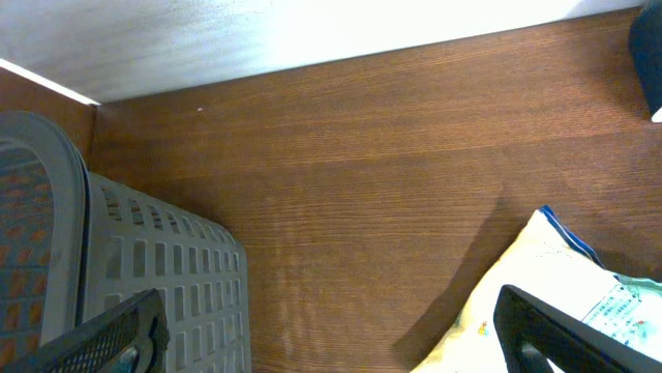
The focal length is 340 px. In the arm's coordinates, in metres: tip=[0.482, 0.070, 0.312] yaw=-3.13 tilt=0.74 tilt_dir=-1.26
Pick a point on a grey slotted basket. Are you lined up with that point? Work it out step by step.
Grey slotted basket: at (159, 248)
Where the gripper would land if lowered straight down: (401, 280)
Error right in the picture ≈ -0.196 m
Error up in the picture ≈ 0.027 m
Picture right, in the arm's axes = (cos(yaw), sin(yaw)) = (cos(-3.13), sin(-3.13)) = (-1.000, -0.012)
Picture up, in the arm's axes = (-sin(yaw), cos(yaw)) = (0.012, -1.000)
Move = error right × picture right + error up × picture up = -0.196 × (-1.000, -0.012) + 0.027 × (0.012, -1.000) = (0.196, -0.025) m
Goal = tip + move = (0.482, 0.070) + (0.196, -0.025) = (0.678, 0.045) m
Distance to move = √(0.196² + (-0.025)²) = 0.198 m
Lined up (within 0.02 m)? 0.198 ≥ 0.02, so no
